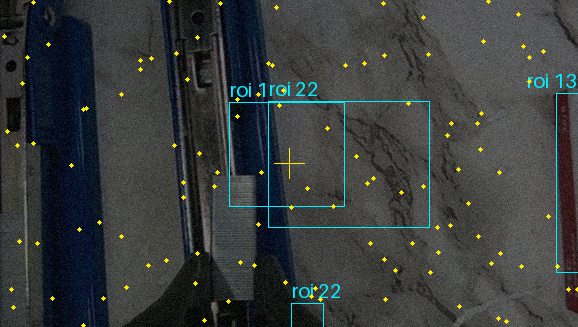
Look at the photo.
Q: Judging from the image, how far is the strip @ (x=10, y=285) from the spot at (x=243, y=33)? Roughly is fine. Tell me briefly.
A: Measured point to point, the strip @ (x=10, y=285) and the spot at (x=243, y=33) are 11 cm apart.
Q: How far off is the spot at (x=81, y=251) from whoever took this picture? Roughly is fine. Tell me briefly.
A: The distance between the lens and the spot at (x=81, y=251) is 18 cm.
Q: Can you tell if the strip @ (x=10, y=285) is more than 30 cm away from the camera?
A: No
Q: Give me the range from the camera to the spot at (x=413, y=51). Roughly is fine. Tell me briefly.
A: The estimated depth of the spot at (x=413, y=51) from the camera is 18 cm.
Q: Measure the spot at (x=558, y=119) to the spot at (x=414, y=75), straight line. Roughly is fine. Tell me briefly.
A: The estimated distance from the spot at (x=414, y=75) to the spot at (x=558, y=119) is 5 cm.
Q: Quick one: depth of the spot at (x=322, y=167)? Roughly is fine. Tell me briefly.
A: The distance between the lens and the spot at (x=322, y=167) is 18 cm.
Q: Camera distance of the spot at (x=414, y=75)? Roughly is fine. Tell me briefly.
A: The distance between the lens and the spot at (x=414, y=75) is 18 cm.
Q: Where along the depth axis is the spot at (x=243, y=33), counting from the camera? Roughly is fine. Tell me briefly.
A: The camera sees the spot at (x=243, y=33) at a depth of 17 cm.
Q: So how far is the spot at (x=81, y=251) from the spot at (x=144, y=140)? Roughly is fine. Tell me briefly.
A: The spot at (x=81, y=251) and the spot at (x=144, y=140) sit about 4 cm from each other.
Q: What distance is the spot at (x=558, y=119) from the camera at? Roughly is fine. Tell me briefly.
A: Relative to the camera, the spot at (x=558, y=119) sits at a depth of 17 cm.
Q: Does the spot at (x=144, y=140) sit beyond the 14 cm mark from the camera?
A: Yes
